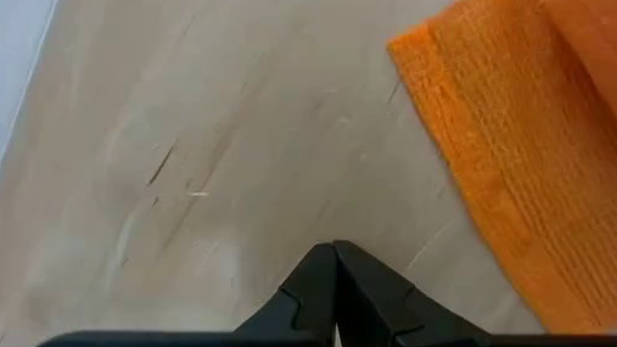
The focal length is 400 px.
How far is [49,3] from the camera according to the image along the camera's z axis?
9.7 centimetres

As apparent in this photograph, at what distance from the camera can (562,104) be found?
99 mm

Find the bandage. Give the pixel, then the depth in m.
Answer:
(542, 136), 0.101 m

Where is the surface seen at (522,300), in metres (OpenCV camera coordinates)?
(0.059, 0.035, 0.109)

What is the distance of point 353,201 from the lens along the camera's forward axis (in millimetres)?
104

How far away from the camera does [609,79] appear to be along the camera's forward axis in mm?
90

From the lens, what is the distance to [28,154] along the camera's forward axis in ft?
0.334

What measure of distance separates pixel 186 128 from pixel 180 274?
0.041m

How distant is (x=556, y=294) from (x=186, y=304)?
0.103 meters

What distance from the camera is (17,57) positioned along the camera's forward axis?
9.9 centimetres

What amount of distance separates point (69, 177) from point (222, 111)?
0.044m

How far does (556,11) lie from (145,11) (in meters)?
0.097

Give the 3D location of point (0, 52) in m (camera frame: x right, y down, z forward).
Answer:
(-0.078, -0.030, 0.098)

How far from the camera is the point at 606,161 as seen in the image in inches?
3.95

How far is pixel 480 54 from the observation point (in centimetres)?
9.9
